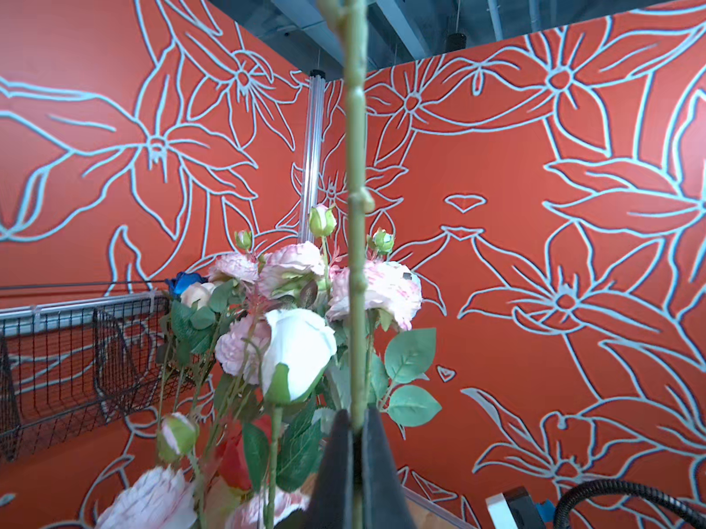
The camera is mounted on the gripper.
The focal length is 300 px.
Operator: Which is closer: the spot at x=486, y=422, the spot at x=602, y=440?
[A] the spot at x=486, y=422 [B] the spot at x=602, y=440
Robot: B
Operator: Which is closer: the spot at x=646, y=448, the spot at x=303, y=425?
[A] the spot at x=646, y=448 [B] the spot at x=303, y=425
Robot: B
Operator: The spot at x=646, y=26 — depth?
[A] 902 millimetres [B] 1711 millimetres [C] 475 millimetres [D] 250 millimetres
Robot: C
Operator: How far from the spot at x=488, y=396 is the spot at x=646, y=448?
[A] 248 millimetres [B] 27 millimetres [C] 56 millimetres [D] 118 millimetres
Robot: A
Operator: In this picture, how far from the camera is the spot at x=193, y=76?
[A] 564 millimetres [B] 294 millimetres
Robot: A
